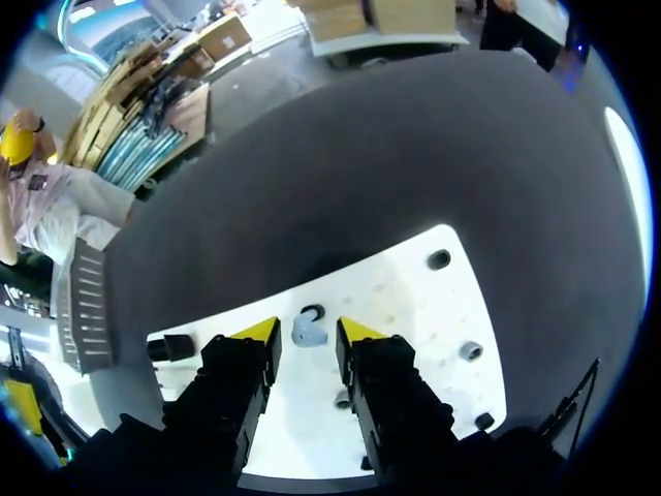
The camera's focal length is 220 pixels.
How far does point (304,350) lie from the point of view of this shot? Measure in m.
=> 0.123 meters
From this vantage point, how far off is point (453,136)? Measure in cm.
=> 13.6 centimeters
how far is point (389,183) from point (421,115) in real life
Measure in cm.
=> 7.8 centimeters
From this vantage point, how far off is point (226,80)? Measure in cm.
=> 168.1 centimeters
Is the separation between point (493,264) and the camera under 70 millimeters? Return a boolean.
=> False
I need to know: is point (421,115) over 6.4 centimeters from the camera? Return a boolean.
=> True
